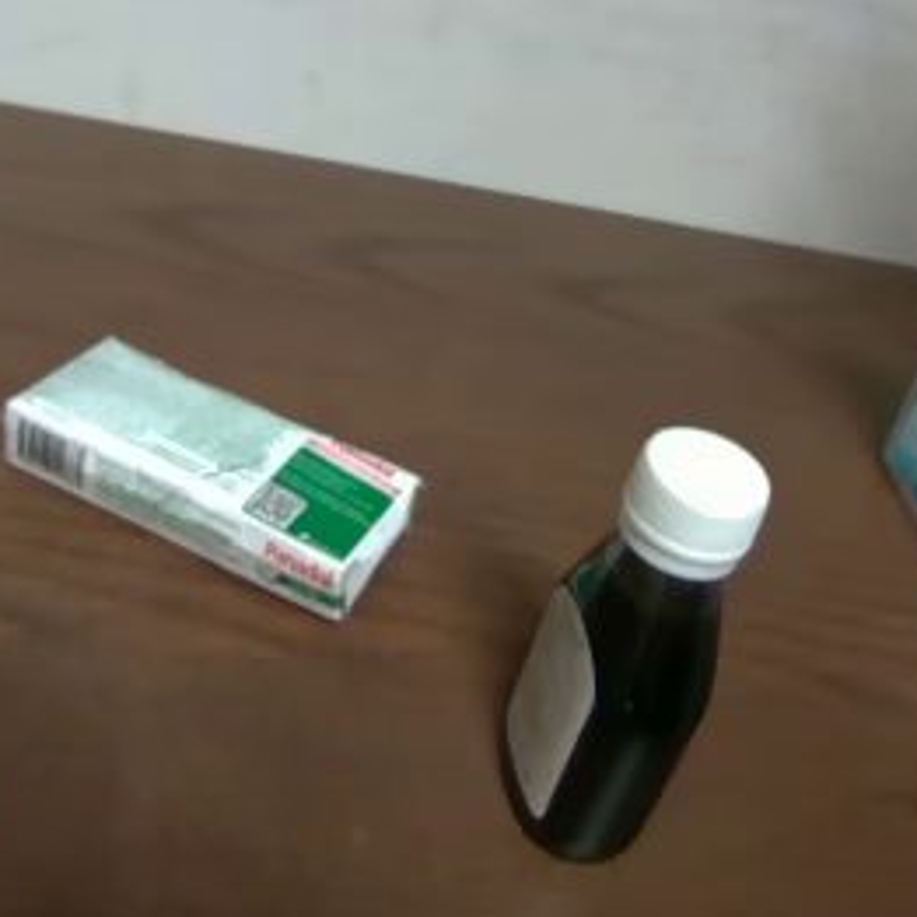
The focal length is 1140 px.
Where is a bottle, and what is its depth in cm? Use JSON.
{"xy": [617, 673], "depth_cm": 26.1}
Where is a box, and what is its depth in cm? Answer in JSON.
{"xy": [274, 498], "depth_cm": 33.5}
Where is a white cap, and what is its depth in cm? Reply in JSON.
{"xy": [694, 498], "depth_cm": 24.3}
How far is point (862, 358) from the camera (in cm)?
57.2
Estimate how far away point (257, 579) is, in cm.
33.7
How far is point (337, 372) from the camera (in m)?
0.451
